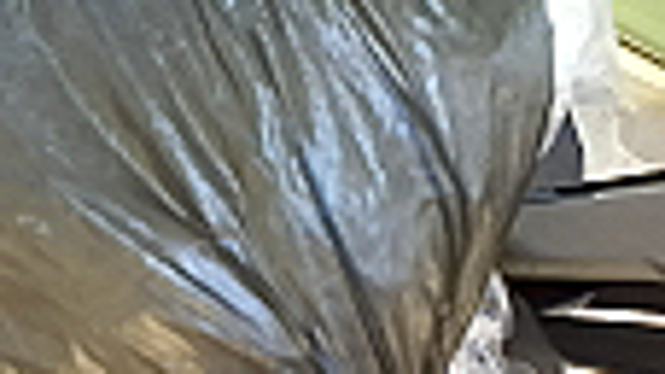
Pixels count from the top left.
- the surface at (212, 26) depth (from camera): 13.6 centimeters
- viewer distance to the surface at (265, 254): 11.7 centimeters
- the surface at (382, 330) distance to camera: 11.7 centimeters
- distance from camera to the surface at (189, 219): 11.9 centimeters
